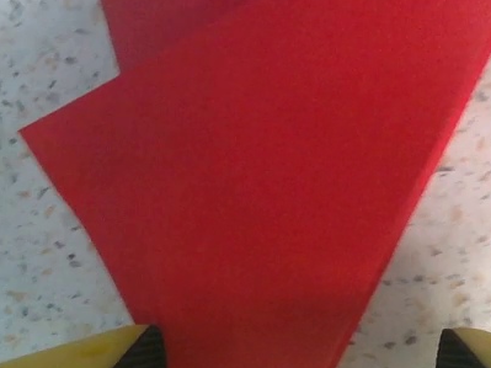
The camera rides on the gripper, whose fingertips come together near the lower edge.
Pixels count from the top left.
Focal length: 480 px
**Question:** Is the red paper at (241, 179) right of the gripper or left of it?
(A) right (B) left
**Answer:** (B) left

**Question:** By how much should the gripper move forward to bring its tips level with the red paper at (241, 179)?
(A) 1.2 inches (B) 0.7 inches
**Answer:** (A) 1.2 inches

